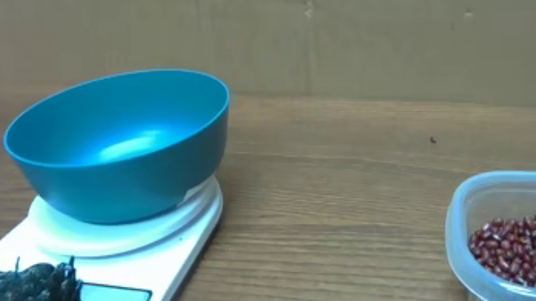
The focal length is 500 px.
Q1. Can you tell whether the blue bowl is broader than 0.09 m?
A1. Yes.

Q2. Between the blue bowl and the white scale, which is nearer the lens?
A2. white scale

